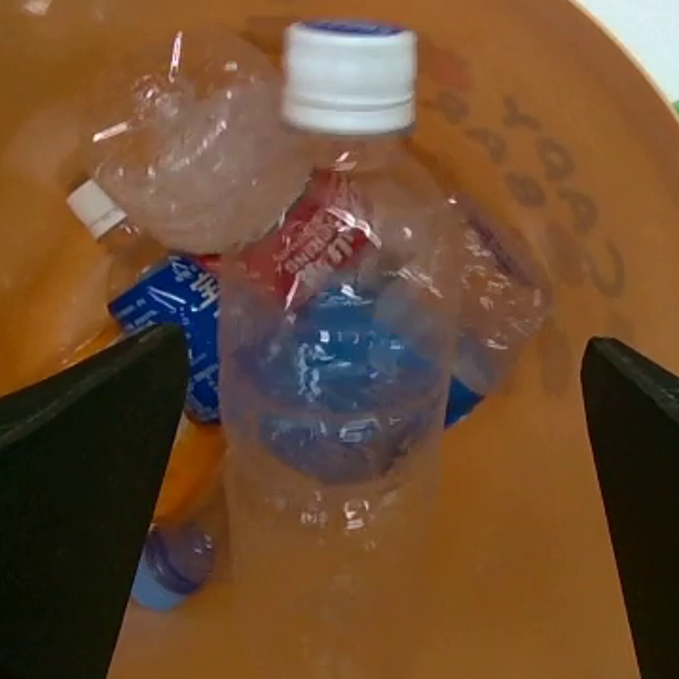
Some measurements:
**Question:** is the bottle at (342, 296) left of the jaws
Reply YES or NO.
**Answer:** YES

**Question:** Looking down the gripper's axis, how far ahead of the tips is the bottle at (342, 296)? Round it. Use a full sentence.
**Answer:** Projected onto the approach axis, the distance from the fingertips to the bottle at (342, 296) comes to 0.06 m.

